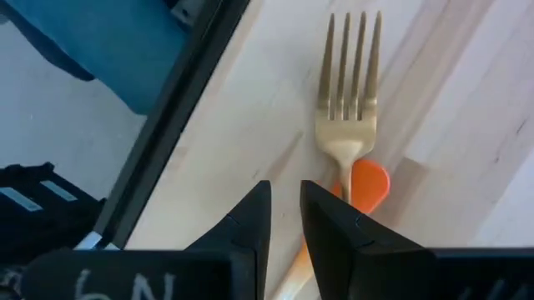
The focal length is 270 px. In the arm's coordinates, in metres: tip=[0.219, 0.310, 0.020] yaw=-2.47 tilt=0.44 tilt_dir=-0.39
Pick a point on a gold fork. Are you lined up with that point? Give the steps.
Gold fork: pixel (346, 133)
Spot straight below the gripper: (297, 187)
Offset right in the picture: about 0.022 m
Offset up in the picture: about 0.025 m
Picture right, in the arm's axes = (cos(yaw), sin(yaw)) = (cos(-2.47), sin(-2.47)) = (-0.783, -0.622)
Picture up, in the arm's axes = (-sin(yaw), cos(yaw)) = (0.622, -0.783)
Move = offset right * picture right + offset up * picture up = 0.022 * (-0.783, -0.622) + 0.025 * (0.622, -0.783) = (-0.002, -0.033) m
Target = tip + move = (0.219, 0.310) + (-0.002, -0.033) = (0.217, 0.277) m
Distance to move = sqrt((-0.002)^2 + (-0.033)^2) = 0.033 m
Lined up (within 0.02 m)? 0.033 >= 0.02, so no
